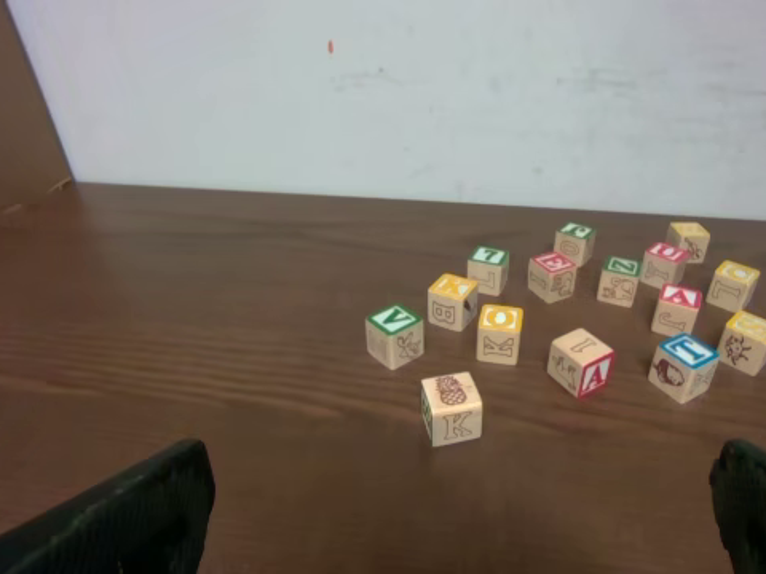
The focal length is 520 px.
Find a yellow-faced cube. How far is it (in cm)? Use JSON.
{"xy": [498, 334], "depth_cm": 35.9}
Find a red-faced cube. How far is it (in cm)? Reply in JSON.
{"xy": [680, 302], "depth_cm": 39.2}
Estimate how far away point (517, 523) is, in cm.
26.7
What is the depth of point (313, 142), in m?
0.603
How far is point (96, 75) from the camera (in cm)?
58.5
